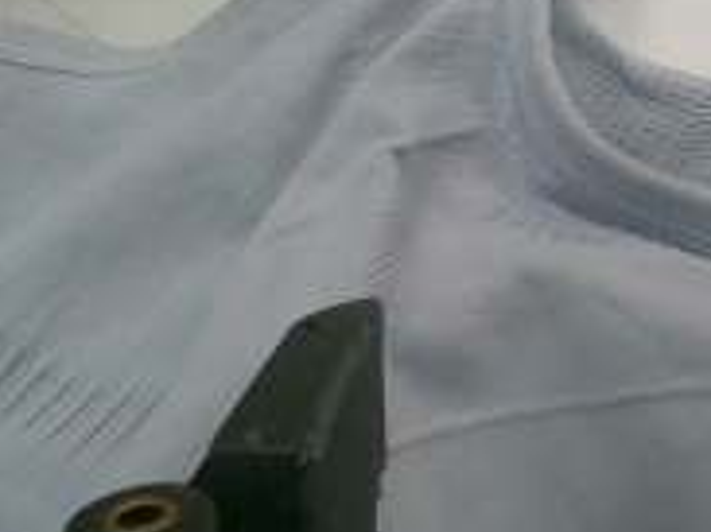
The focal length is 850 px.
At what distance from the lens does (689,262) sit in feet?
0.603

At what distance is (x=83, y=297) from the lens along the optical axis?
0.208 metres

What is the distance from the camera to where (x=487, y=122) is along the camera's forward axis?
0.211 m

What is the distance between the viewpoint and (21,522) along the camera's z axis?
181 millimetres

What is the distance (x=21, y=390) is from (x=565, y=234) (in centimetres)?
12.6

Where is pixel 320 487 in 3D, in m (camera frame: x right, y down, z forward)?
(-0.003, 0.019, 0.074)

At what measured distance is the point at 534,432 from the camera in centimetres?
16.9

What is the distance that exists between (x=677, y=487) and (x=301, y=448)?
10.9 cm

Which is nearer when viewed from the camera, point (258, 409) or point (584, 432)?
point (258, 409)

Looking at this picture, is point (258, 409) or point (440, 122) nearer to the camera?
point (258, 409)

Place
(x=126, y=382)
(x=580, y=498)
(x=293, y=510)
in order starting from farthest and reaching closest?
(x=126, y=382), (x=580, y=498), (x=293, y=510)

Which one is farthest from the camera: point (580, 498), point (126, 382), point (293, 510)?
point (126, 382)

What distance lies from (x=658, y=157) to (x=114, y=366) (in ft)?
0.459

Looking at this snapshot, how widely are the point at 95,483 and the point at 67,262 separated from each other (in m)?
0.056

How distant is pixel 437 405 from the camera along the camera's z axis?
175 mm

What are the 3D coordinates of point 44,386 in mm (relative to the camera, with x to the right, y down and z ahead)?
(-66, 27, 198)

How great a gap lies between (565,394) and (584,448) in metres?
0.012

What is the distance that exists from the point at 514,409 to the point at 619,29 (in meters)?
0.138

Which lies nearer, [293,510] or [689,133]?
[293,510]

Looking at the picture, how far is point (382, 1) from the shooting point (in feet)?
0.742

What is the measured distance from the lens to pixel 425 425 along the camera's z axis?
174mm

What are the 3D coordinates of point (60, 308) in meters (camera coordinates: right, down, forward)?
(-0.066, 0.010, 0.208)

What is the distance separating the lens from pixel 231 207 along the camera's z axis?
210 mm
